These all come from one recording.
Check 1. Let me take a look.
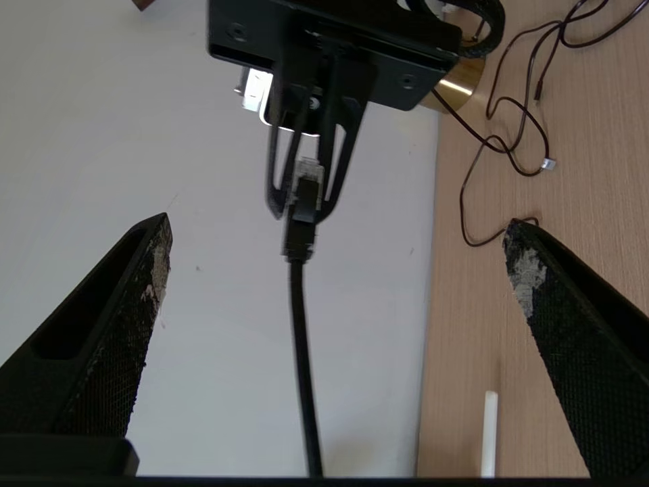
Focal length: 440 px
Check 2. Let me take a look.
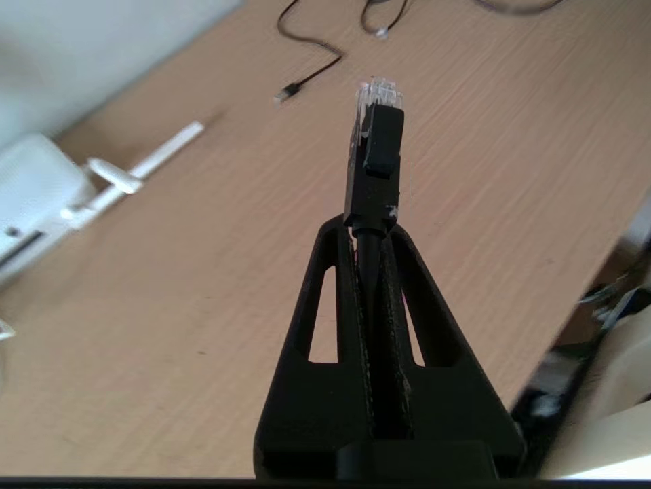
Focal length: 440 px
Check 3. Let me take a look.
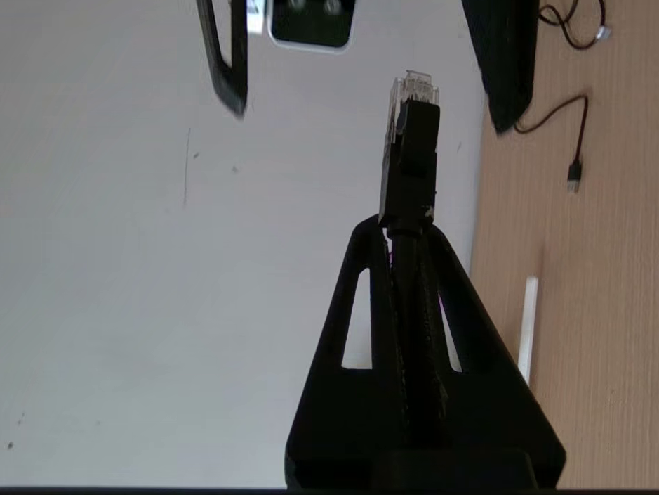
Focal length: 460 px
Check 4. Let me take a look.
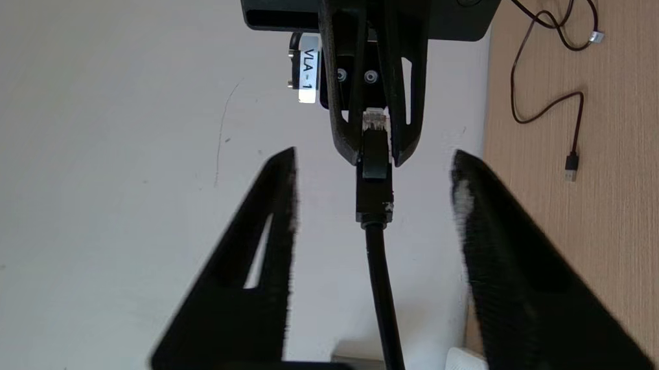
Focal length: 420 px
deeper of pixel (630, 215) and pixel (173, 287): Pixel (173, 287)
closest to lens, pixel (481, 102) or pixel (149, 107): Pixel (149, 107)
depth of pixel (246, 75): 581 mm
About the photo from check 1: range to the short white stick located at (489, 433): 430 mm
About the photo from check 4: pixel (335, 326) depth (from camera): 544 mm
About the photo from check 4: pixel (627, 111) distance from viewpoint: 381 mm
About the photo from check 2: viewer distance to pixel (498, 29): 541 mm
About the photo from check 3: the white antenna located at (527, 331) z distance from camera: 435 mm
